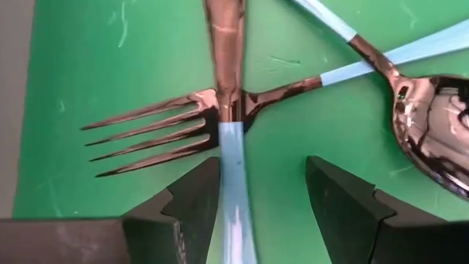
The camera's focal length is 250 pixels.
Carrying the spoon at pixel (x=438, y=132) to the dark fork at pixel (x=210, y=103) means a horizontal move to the left in the frame.
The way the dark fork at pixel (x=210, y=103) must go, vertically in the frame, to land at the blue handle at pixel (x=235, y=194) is down.
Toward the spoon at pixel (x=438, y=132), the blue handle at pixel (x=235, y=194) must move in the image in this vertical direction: up.
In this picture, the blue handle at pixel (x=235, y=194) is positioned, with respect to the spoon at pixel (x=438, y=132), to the left.
